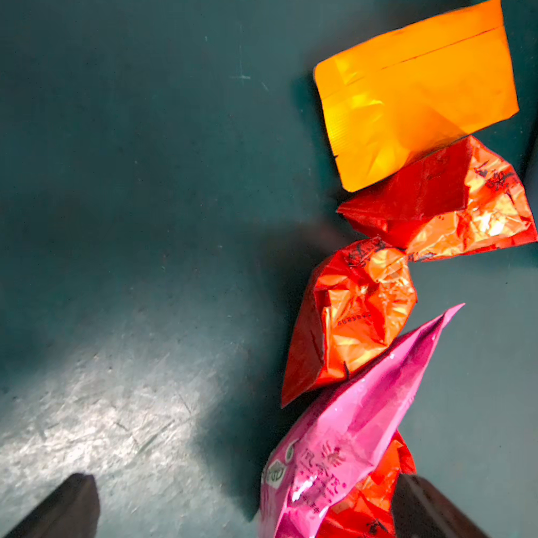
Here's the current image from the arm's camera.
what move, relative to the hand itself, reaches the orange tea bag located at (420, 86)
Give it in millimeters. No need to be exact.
80 mm right; 95 mm up; 128 mm forward
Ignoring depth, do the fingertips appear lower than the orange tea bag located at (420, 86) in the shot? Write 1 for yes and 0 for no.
1
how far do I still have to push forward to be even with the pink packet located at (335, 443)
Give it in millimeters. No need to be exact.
47 mm
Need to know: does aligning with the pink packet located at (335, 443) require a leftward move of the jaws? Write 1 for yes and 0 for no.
0
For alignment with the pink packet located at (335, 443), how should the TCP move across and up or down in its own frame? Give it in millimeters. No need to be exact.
36 mm right; 32 mm down
